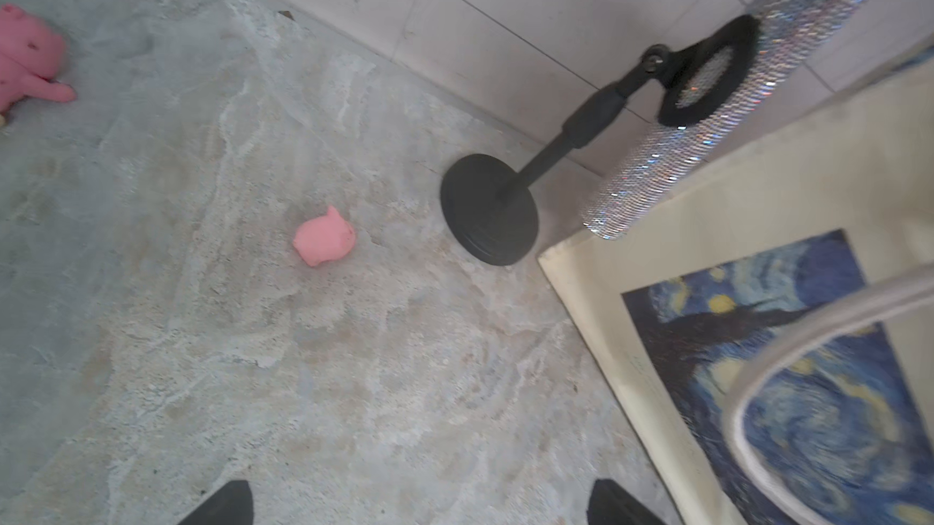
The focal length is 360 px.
What's the smaller pink pig's width? (in m) Number only.
0.041
What is the depth value of the smaller pink pig? (in m) Number only.
0.255
